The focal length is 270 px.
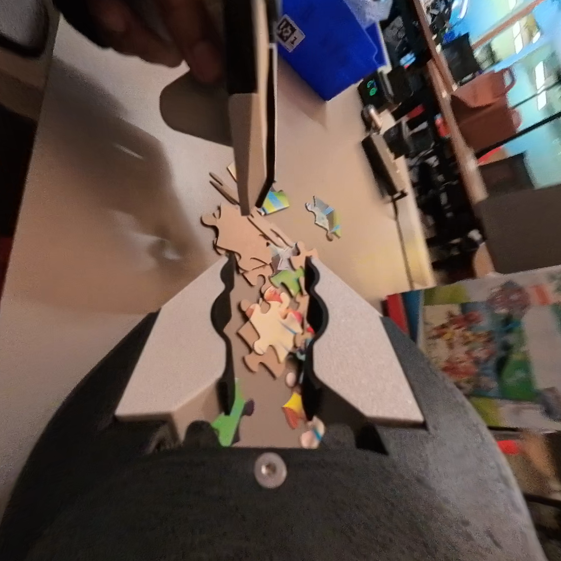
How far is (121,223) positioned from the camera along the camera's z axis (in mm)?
179

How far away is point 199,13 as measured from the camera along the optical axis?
0.128m

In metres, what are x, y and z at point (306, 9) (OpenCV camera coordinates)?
(0.033, -0.344, 0.350)

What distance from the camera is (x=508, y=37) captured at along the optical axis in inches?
180.59

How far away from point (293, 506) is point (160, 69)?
313mm

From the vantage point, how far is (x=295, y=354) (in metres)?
0.267

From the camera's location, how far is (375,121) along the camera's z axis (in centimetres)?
60.8

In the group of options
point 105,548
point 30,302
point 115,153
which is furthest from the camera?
point 115,153

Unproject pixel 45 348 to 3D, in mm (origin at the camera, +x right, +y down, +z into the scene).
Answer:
(-121, 35, 135)

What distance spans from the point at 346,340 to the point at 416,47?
8.961 feet

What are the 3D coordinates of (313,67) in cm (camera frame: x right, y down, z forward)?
(5.1, -32.9, 42.6)

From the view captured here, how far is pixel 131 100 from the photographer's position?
20.9 centimetres

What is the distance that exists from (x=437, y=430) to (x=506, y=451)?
0.487 metres

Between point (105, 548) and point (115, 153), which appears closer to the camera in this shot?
point (105, 548)

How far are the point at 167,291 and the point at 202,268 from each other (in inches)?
1.40

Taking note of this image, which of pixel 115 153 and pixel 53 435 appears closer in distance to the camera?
pixel 53 435

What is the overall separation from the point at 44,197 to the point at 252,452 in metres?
0.182

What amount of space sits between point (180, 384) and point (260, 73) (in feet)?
0.470

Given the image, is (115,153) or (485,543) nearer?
(485,543)

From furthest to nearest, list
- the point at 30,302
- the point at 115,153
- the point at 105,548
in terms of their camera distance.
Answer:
the point at 115,153, the point at 30,302, the point at 105,548

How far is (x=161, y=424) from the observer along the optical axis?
0.060m

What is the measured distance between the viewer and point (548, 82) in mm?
4540

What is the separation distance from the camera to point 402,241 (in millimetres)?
598
